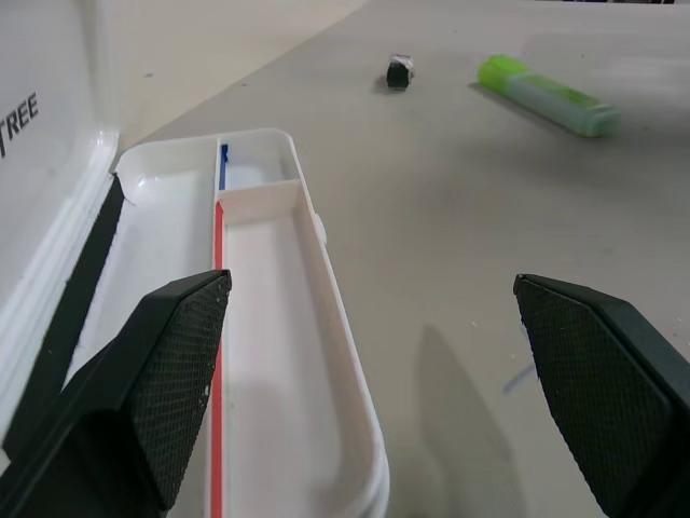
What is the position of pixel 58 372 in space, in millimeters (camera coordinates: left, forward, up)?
(88, 131, -35)

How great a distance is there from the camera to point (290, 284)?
0.175 meters

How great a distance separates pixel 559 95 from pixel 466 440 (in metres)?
0.242

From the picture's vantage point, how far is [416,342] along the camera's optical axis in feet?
0.493

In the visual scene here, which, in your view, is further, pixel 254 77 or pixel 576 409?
pixel 254 77

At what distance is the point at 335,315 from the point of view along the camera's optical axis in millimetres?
151

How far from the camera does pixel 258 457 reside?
0.118 metres

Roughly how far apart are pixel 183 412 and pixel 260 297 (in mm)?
97

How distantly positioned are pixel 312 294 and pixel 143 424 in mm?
112

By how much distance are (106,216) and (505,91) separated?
271 mm

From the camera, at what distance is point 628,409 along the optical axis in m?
0.064

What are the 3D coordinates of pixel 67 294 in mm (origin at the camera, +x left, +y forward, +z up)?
(99, 151, -12)

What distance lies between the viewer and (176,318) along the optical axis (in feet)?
0.236

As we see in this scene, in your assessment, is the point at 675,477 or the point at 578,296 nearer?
the point at 675,477

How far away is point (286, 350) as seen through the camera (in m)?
0.150

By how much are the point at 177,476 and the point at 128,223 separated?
0.157 metres

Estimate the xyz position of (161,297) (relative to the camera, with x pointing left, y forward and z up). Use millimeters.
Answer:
(33, 77, -7)

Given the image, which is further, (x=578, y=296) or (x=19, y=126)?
(x=19, y=126)

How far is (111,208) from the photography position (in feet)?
0.657

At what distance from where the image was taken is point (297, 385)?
0.138m

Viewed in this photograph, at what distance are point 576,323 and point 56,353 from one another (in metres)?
0.147

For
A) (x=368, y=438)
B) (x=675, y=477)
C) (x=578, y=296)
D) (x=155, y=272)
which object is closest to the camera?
(x=675, y=477)

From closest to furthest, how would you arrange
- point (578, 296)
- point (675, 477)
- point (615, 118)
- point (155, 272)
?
point (675, 477) < point (578, 296) < point (155, 272) < point (615, 118)
